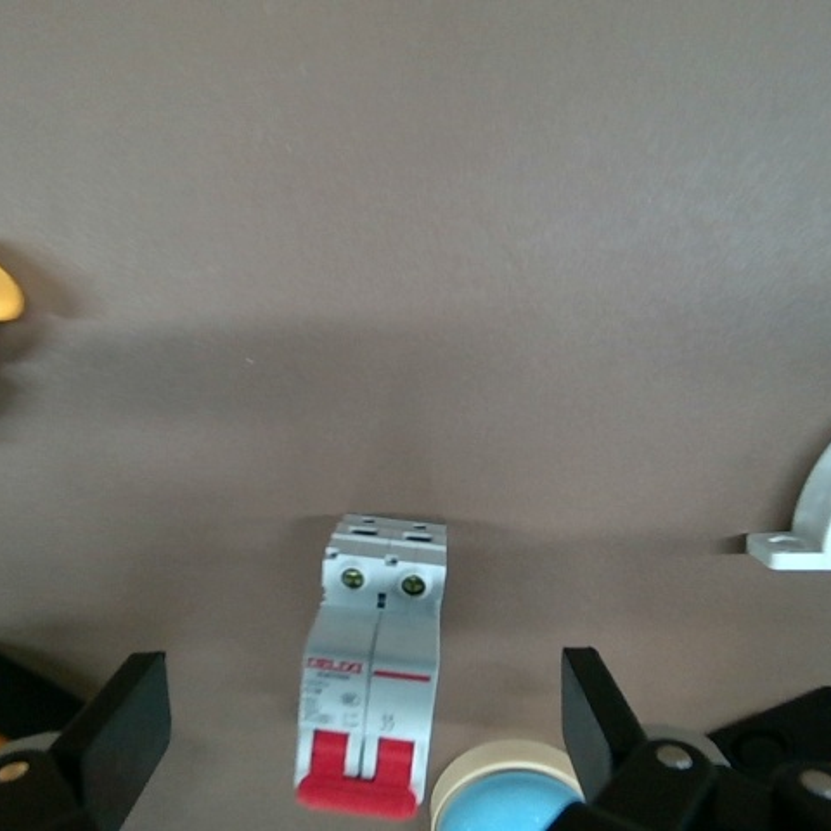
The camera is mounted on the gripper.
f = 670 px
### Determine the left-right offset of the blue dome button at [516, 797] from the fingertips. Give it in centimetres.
Right 4.7 cm.

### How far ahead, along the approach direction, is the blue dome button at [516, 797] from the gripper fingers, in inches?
2.0 in.

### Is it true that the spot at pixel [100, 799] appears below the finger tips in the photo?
Yes.

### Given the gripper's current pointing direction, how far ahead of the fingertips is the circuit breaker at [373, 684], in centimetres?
1.1 cm.

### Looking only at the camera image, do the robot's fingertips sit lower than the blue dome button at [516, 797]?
No.

